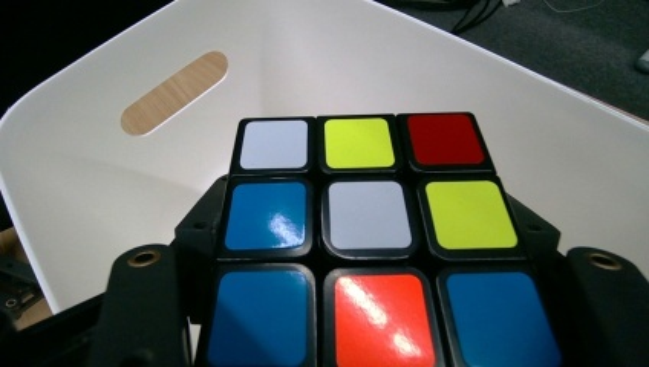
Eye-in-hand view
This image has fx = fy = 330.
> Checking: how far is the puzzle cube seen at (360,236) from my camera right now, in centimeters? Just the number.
7.0
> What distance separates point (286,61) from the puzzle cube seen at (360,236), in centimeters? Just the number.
21.2
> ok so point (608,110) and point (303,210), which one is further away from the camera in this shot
point (608,110)
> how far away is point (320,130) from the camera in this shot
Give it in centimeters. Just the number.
8.8
